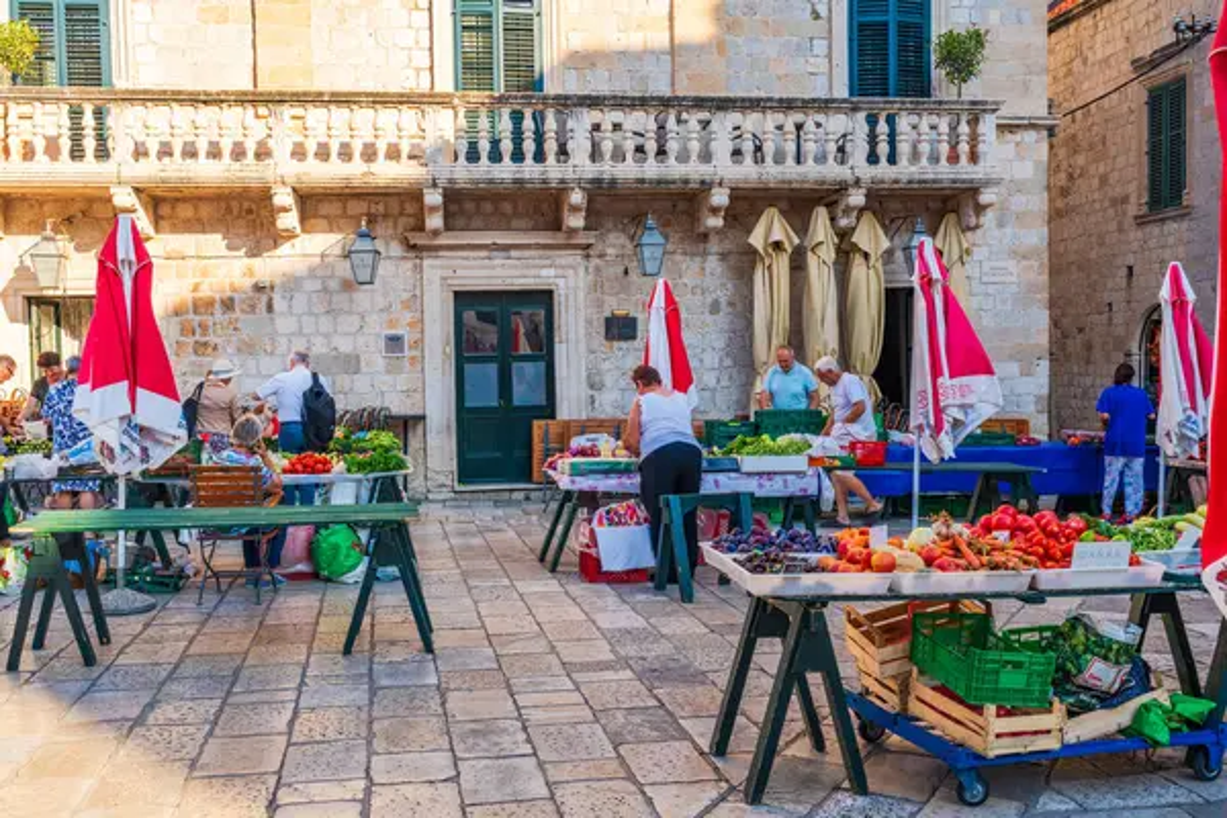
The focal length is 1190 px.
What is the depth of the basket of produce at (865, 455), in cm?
1000.0
